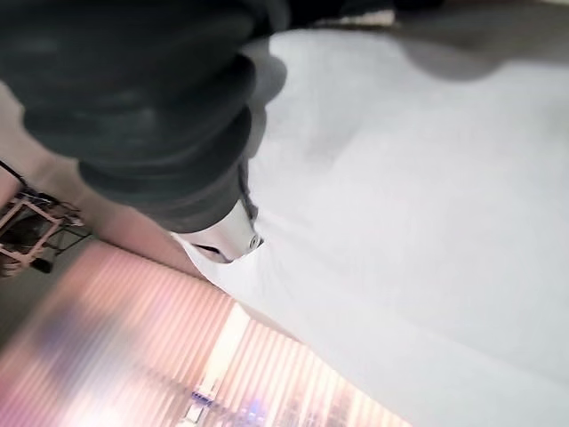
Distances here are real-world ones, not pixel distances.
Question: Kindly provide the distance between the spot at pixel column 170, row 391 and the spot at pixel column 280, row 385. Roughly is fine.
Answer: 2 ft

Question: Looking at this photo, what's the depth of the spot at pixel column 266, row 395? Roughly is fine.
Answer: 5 ft

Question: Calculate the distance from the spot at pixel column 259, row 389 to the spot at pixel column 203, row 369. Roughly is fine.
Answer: 1 ft

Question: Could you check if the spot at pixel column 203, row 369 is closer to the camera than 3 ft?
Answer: no

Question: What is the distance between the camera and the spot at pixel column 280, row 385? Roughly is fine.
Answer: 5 ft

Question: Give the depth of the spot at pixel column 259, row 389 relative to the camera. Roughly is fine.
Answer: 5 ft

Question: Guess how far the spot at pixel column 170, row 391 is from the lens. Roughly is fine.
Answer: 5 ft

